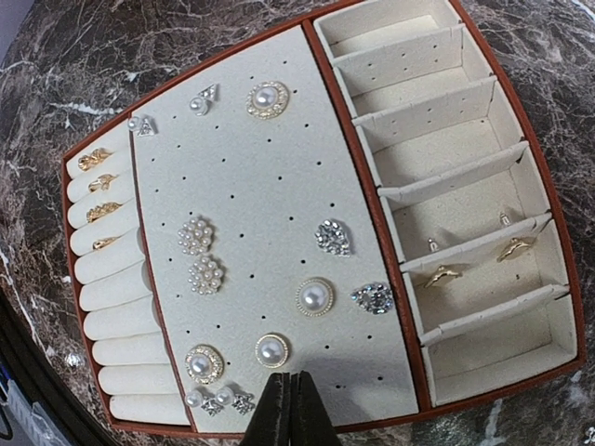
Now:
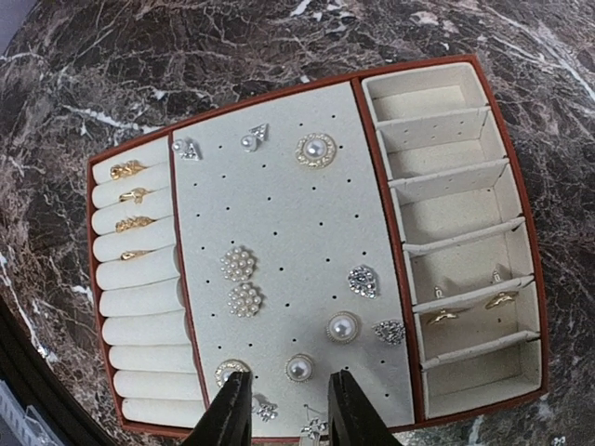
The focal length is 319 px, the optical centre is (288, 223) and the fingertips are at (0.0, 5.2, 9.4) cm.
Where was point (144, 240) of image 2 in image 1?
[112, 226]
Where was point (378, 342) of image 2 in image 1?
[361, 312]
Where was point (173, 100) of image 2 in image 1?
[144, 80]
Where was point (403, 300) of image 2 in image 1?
[387, 258]
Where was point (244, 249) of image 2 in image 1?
[201, 218]
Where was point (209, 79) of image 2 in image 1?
[176, 53]
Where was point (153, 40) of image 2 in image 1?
[127, 27]
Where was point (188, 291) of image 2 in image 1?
[153, 273]
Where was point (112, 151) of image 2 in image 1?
[82, 143]
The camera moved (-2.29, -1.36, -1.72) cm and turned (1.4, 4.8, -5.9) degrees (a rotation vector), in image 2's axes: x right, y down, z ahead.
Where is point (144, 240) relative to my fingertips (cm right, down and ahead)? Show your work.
Same point in image 1: (112, 226)
Lens distortion: too large to triangulate
Depth by eye ≈ 14.3 cm
Right of the camera ≈ -7.0 cm
Down from the camera ≈ 0.8 cm
From the fingertips = (right, down, depth) − fingertips = (-7.0, 0.8, 14.3) − (0.0, 5.2, 9.4) = (-7.0, -4.4, 4.9) cm
If I closed now, would that point be between the fingertips? no
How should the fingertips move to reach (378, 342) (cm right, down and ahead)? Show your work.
Same point in image 1: (361, 312)
Lens distortion: too large to triangulate
Depth by eye ≈ 11.2 cm
Right of the camera ≈ 3.4 cm
Down from the camera ≈ 4.5 cm
From the fingertips = (right, down, depth) − fingertips = (3.4, 4.5, 11.2) − (0.0, 5.2, 9.4) = (3.4, -0.7, 1.8) cm
If I closed now, would that point be between the fingertips? no
